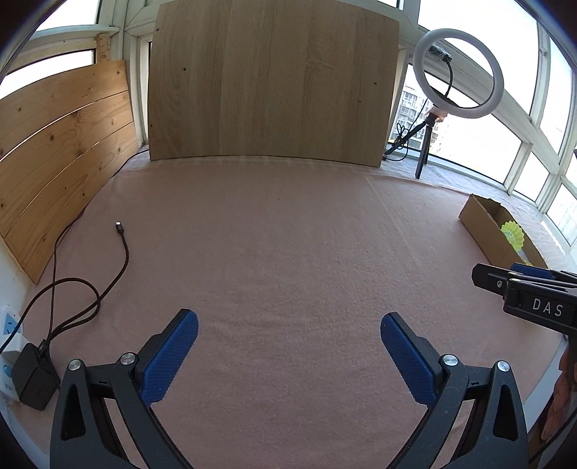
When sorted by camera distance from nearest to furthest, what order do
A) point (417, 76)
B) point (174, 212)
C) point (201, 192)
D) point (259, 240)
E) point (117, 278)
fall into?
point (117, 278) → point (259, 240) → point (174, 212) → point (201, 192) → point (417, 76)

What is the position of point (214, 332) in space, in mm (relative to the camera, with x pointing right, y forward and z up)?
(-67, 180, -77)

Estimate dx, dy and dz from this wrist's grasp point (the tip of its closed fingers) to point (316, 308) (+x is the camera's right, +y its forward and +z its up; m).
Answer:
(0.026, 0.080, -0.026)

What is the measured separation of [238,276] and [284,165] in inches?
11.00

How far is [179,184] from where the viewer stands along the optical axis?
343 mm

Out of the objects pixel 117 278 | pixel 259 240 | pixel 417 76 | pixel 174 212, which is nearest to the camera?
pixel 117 278

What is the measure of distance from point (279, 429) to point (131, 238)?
280 millimetres

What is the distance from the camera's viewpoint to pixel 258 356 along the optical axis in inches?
6.69

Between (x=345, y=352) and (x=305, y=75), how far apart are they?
18.84 inches

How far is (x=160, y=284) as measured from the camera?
20.5cm

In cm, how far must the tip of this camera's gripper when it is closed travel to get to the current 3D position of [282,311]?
7.8

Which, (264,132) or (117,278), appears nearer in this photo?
(117,278)

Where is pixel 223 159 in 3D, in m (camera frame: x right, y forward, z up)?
(-0.138, 0.424, 0.180)

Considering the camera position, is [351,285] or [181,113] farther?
[181,113]

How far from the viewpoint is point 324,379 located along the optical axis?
0.160 m

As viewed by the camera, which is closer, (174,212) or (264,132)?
(174,212)

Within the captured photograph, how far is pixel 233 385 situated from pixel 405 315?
186mm

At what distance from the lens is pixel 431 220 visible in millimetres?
353

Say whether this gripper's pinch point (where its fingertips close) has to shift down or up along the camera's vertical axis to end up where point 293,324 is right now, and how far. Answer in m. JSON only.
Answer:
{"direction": "down", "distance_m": 0.038}

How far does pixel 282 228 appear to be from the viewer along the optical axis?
28.8 cm

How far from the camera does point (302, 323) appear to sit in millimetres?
197

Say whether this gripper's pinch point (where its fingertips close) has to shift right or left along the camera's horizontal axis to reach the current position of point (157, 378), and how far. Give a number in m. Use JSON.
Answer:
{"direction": "left", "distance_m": 0.049}

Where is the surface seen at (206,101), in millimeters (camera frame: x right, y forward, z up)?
(-171, 363, 298)

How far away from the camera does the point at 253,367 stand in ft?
0.533

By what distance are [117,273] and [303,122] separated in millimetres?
431

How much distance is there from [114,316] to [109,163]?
372 millimetres

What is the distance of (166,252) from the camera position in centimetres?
23.6
